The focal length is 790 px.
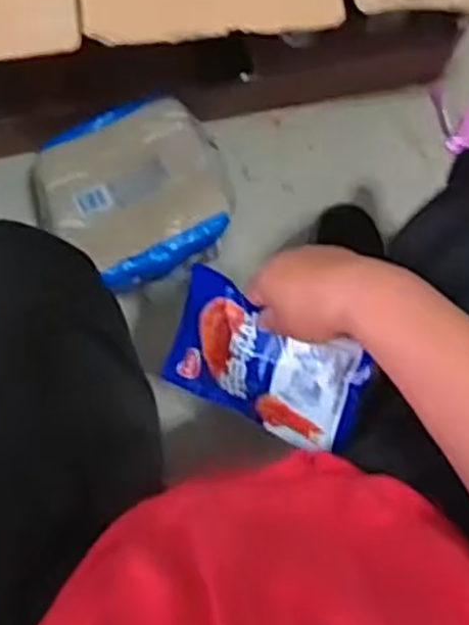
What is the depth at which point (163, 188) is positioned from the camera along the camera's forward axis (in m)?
0.911

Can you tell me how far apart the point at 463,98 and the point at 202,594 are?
35.20 inches

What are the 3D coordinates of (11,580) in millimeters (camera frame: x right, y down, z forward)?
(-142, 167, 536)

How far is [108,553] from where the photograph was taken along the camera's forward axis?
1.729ft

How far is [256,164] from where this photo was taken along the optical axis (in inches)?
42.04

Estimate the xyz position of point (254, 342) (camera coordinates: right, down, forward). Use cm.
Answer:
(1.7, 2.3, 67.6)

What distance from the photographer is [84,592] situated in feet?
1.640

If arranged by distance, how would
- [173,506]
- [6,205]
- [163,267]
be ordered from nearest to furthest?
[173,506], [163,267], [6,205]

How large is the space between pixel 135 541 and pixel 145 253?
0.427 metres

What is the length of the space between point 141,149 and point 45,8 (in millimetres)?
306

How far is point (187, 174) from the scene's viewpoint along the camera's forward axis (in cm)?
91.4

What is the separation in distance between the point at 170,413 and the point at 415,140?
0.497 metres

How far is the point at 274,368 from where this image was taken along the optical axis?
0.673 m

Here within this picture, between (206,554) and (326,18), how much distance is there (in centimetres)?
42.7

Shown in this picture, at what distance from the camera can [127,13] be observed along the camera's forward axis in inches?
24.43

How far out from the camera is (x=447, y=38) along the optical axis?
3.190 ft

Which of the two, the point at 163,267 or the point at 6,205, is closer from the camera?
the point at 163,267

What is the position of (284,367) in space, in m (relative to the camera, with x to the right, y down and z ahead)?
(0.041, 0.042, 0.668)

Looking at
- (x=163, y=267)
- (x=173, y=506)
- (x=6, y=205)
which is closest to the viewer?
(x=173, y=506)

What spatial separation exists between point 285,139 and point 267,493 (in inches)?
24.66

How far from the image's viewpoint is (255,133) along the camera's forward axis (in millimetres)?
1068
